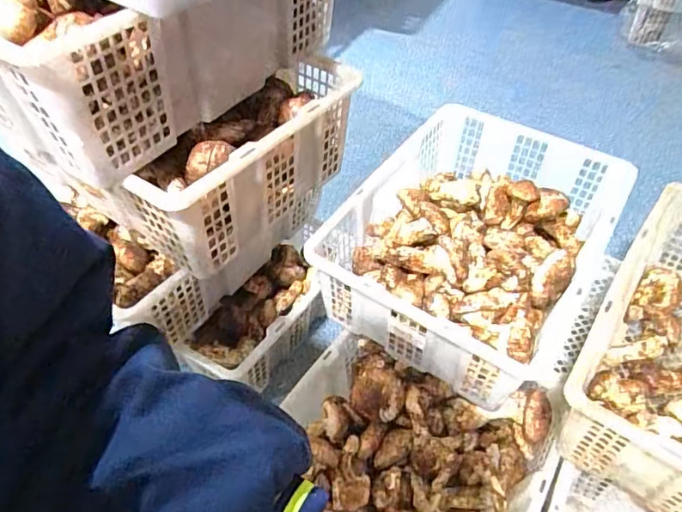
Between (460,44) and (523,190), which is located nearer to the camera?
(523,190)

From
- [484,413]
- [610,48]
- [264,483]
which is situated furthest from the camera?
[610,48]

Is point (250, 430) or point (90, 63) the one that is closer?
point (250, 430)

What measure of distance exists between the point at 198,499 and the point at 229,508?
0.02 meters

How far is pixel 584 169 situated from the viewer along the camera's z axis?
0.88 meters

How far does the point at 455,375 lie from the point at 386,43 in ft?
4.56

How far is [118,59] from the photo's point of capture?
0.47 meters

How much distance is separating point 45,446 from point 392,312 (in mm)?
457

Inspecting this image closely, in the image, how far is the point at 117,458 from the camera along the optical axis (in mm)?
268

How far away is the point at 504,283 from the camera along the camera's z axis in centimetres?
72.7

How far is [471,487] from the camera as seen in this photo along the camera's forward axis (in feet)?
2.30

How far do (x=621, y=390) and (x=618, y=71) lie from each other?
137.5 centimetres

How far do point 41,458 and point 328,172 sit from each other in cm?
58.1

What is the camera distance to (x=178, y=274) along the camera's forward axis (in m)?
0.67

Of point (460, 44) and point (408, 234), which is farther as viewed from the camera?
point (460, 44)

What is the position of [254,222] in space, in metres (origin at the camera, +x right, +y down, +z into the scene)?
(-0.118, -0.046, 0.697)

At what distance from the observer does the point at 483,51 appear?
1.73m

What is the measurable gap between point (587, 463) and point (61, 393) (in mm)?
621

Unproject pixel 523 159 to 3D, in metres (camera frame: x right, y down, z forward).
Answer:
(0.332, -0.176, 0.928)

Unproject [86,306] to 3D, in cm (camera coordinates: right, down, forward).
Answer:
(-16.2, 3.2, 32.5)

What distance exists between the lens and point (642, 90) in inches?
62.29

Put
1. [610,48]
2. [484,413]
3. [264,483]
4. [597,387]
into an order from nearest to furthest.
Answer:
[264,483]
[597,387]
[484,413]
[610,48]

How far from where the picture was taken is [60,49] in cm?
42.2
